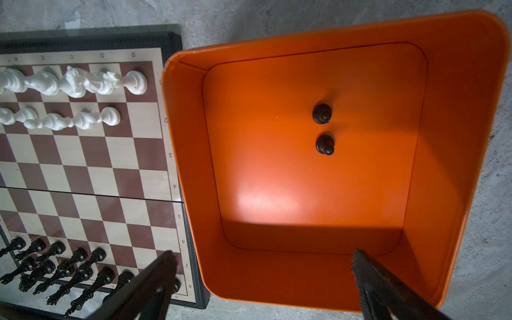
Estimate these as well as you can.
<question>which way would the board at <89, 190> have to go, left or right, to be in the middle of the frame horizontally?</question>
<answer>Right.</answer>
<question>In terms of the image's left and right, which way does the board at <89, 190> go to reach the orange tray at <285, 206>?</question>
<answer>Right.</answer>
